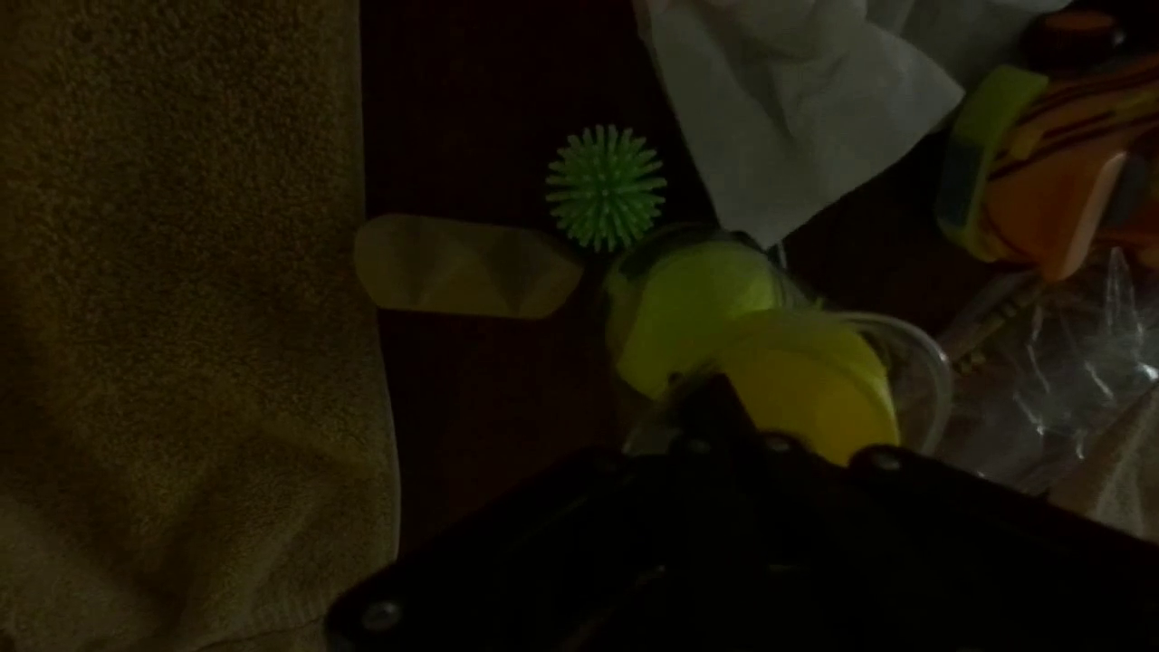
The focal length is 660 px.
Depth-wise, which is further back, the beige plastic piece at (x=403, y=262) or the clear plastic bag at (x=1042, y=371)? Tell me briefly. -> The clear plastic bag is further away.
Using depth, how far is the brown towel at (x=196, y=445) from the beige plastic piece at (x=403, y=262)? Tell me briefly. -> Best guess: 10.8 centimetres.
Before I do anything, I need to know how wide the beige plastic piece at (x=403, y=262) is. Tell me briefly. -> About 3.1 centimetres across.
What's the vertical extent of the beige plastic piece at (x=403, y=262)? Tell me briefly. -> It's 1.7 centimetres tall.
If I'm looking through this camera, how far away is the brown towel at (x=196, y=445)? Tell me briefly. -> 24.3 centimetres.
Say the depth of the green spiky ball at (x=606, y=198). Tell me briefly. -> Around 22.1 centimetres.
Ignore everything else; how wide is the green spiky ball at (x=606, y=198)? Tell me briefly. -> My estimate is 3.7 centimetres.
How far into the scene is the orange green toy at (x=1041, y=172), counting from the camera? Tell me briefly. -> Its depth is about 22.1 centimetres.
